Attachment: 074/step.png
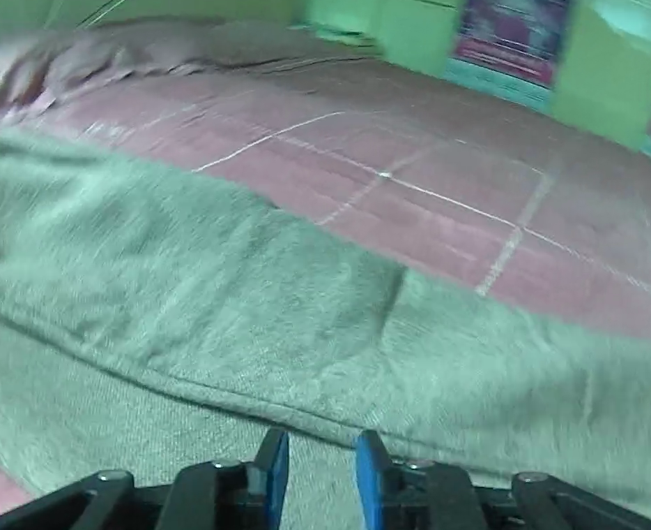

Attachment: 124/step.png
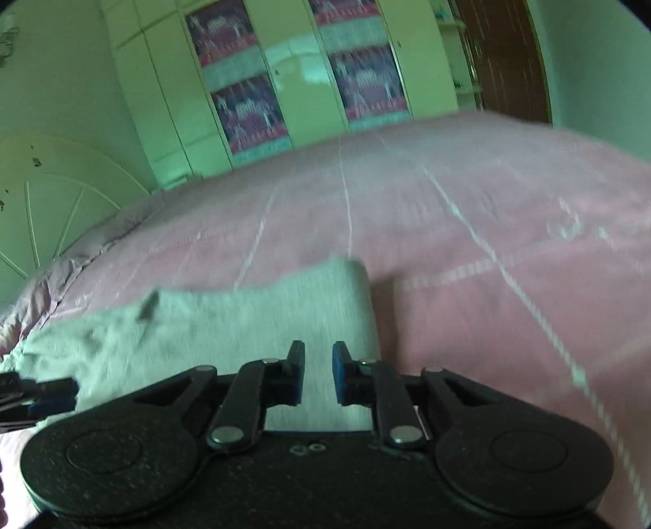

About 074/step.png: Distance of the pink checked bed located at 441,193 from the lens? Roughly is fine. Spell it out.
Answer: five hundred fifty-four millimetres
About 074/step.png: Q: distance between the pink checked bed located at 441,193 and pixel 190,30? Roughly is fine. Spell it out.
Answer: eight hundred forty millimetres
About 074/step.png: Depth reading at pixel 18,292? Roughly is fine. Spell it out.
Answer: two hundred sixty-six millimetres
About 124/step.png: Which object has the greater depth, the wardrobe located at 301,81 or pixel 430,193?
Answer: the wardrobe located at 301,81
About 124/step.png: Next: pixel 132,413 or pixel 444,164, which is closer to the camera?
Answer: pixel 132,413
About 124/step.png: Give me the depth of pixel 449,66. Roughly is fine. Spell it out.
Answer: one thousand four hundred nineteen millimetres
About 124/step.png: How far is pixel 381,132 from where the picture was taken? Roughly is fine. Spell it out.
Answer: one thousand nineteen millimetres
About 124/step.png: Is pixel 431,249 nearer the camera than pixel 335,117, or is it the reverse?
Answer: pixel 431,249
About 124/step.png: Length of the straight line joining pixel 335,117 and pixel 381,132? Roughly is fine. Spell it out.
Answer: seven hundred eighty-seven millimetres
